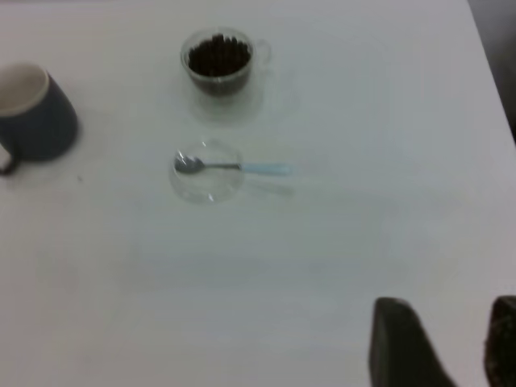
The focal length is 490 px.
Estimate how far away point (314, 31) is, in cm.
68.8
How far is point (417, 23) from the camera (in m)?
0.684
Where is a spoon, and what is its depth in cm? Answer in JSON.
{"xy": [185, 164], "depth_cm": 56.9}
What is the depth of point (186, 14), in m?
0.721
